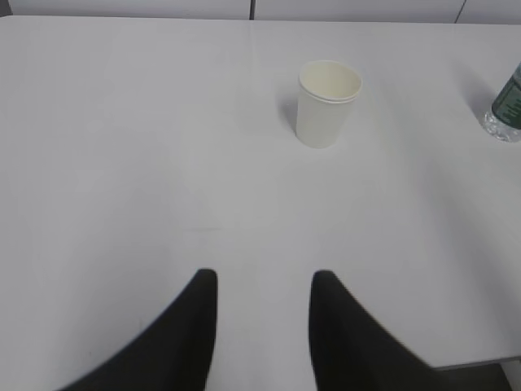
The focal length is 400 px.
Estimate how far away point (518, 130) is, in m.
0.52
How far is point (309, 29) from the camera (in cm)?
67.7
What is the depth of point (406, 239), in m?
0.42
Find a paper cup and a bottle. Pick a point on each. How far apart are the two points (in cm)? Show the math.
Paper cup: at (330, 85), depth ≈ 48.6 cm
Bottle: at (501, 121), depth ≈ 52.2 cm
Difference in the image plane ≈ 23.1 cm
Depth difference = 52.2 − 48.6 = 3.6 cm
Straight-line distance = √(difference in the image plane² + depth difference²) = √(23.1² + 3.6²) = 23.4 cm
